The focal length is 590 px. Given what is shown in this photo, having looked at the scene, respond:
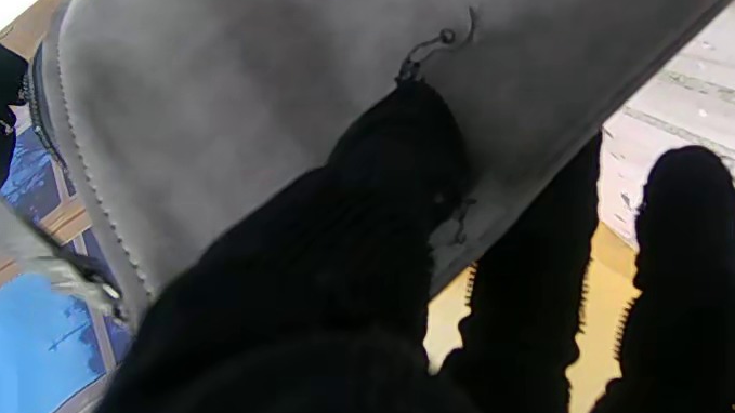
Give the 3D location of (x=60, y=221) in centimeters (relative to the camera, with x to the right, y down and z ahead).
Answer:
(-38.9, 1.7, 81.7)

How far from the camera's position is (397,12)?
12.8 centimetres

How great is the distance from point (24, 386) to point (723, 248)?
2.478 ft

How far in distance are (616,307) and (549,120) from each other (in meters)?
0.454

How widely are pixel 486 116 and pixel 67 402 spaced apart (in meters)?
0.674

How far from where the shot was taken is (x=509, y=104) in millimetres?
115

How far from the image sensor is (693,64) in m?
0.221

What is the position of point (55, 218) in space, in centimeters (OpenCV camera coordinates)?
(-39.7, 1.4, 82.2)

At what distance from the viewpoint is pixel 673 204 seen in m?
0.115

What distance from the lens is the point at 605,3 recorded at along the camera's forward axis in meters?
0.106

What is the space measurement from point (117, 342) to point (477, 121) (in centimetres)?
64.7

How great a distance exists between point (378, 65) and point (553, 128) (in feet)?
0.135

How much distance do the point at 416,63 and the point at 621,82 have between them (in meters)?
0.042

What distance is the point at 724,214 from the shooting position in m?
0.112

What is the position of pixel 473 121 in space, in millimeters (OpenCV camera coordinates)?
(22, -17, 118)

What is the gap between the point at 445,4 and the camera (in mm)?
121

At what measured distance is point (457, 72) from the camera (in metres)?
0.120

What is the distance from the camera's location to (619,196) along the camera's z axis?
0.420m
